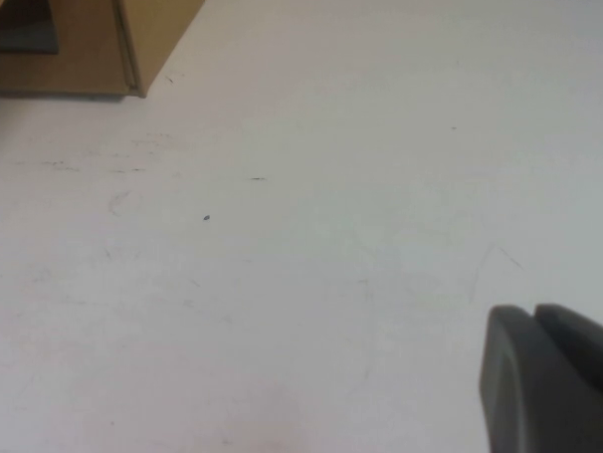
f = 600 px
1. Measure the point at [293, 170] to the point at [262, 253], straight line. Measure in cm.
Around 9 cm.
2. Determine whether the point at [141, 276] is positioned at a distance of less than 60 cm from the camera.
yes
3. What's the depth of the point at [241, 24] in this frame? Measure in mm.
Looks like 625 mm.
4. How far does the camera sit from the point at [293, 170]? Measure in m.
Roughly 0.43 m from the viewpoint.
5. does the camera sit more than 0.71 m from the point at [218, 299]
no
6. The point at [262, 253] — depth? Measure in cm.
I'd say 36 cm.
